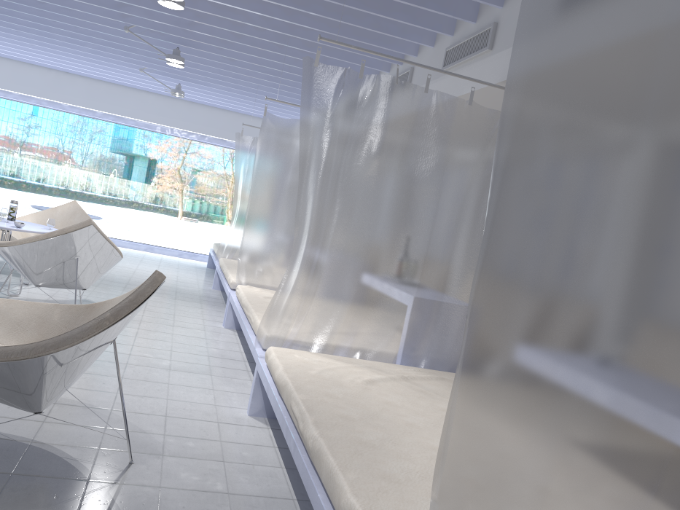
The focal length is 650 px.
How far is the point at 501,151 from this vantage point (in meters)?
1.16

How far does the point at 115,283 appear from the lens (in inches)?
262

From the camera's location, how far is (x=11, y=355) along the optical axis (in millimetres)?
1979

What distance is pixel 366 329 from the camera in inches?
139

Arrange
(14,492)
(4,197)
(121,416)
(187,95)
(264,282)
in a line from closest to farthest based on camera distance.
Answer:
(14,492) < (121,416) < (264,282) < (187,95) < (4,197)

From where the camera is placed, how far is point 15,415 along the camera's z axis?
8.93 feet

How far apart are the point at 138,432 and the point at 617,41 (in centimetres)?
243

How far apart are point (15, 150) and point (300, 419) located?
10745 millimetres

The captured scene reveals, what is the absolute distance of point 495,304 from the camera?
1.23m

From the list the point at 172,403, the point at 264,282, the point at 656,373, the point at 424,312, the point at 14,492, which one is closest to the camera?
the point at 656,373

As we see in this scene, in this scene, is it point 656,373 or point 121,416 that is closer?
point 656,373

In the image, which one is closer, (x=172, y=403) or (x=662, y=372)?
(x=662, y=372)

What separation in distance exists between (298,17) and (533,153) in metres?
4.01

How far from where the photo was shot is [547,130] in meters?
1.19

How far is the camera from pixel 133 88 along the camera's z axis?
9.87m

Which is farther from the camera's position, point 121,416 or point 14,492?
point 121,416

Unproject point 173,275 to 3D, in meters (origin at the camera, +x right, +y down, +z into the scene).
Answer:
(-2.09, 0.26, 8.11)

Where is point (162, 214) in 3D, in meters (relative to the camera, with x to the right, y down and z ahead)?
(-3.26, -0.74, 11.87)

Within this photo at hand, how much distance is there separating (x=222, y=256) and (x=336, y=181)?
451cm

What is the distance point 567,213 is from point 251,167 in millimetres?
6626

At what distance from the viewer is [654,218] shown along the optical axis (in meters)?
1.29

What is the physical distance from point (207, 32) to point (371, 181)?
306 centimetres

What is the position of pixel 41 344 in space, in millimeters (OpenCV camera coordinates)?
(-943, 282, 2032)
